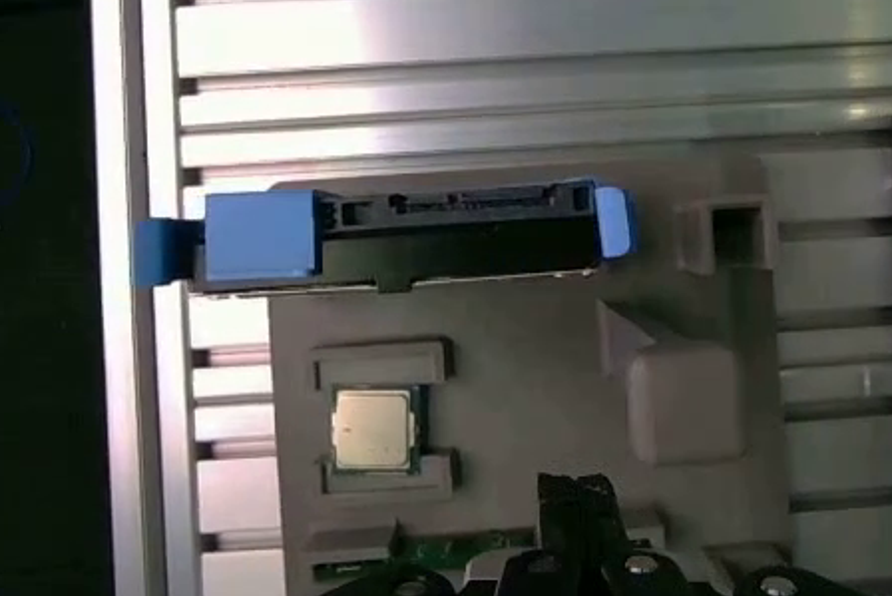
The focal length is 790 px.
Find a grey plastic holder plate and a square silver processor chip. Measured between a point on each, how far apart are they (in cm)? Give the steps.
Grey plastic holder plate: pixel (522, 403), depth: about 33.4 cm
Square silver processor chip: pixel (373, 419), depth: about 32.0 cm
Difference in the image plane: about 6.1 cm
Depth difference = 33.4 - 32.0 = 1.4 cm
Total distance = sqrt(difference in the image plane^2 + depth difference^2) = sqrt(6.1^2 + 1.4^2) = 6.3 cm
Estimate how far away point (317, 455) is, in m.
0.330
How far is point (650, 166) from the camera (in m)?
0.342
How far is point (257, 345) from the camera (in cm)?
34.1
